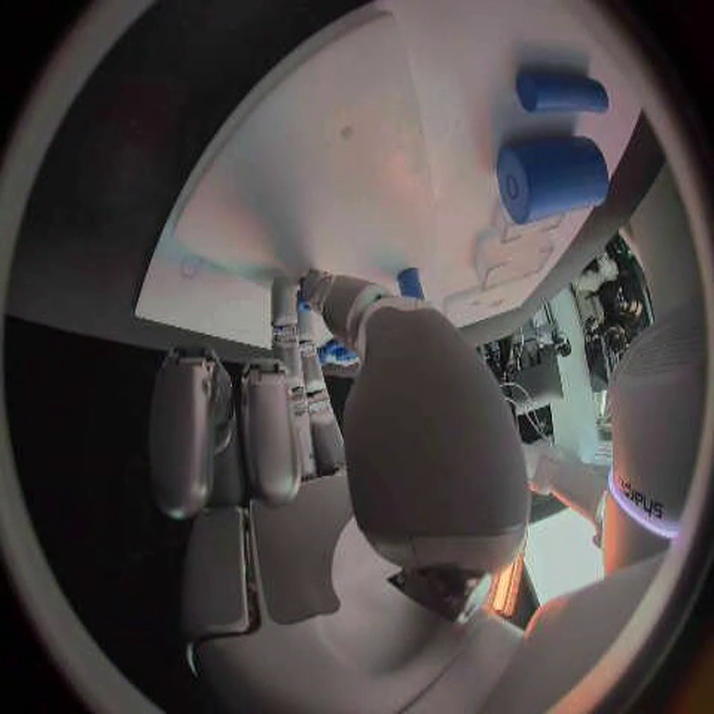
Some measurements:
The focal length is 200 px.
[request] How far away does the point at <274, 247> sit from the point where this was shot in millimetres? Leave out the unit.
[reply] 106
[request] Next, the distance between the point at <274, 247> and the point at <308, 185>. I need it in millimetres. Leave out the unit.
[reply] 40
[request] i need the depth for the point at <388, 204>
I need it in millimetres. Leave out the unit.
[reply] 95
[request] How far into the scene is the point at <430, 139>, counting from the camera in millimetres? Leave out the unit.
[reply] 64
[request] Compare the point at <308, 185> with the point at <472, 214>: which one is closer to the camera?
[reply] point at <308, 185>
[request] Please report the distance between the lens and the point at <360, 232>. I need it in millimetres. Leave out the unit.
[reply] 111
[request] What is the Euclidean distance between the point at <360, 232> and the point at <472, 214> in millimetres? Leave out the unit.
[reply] 75
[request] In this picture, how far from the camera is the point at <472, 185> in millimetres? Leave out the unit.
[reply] 85
